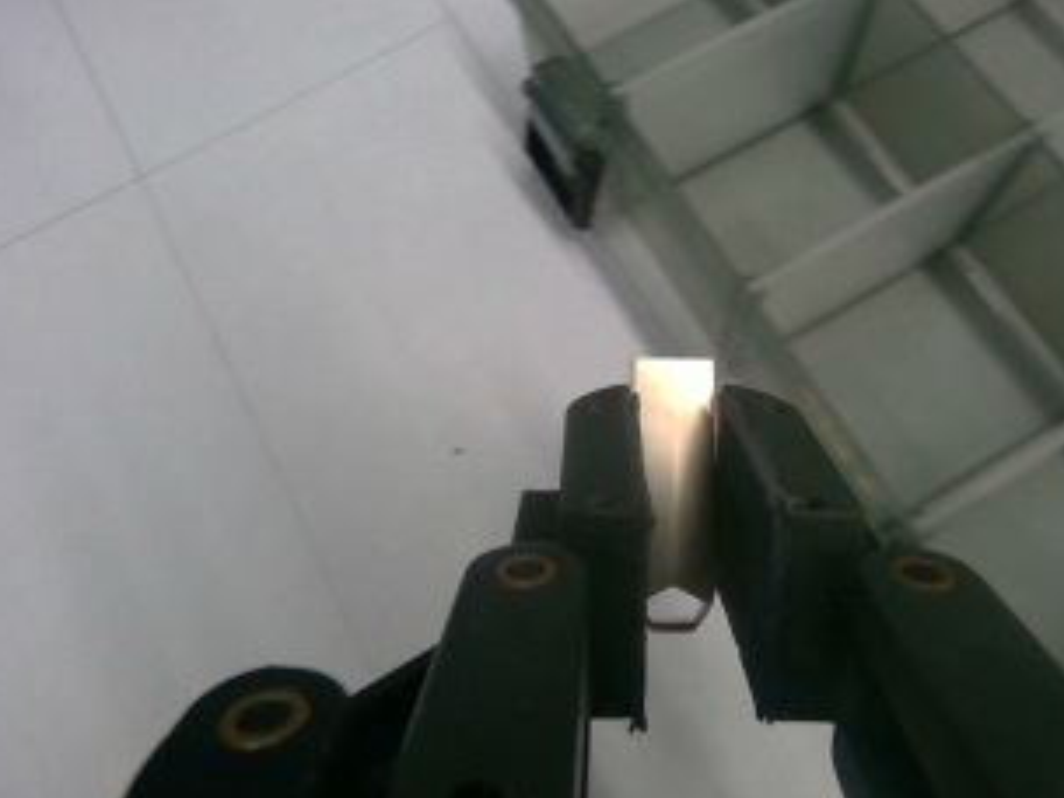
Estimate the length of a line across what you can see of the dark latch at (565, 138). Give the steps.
Physical size ≈ 3.5 cm
Edges: (565, 57), (565, 211)
Size in pixels = 211 - 57 = 154 px
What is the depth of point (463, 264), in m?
0.184
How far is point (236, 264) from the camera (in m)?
0.187
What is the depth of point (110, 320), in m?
0.184
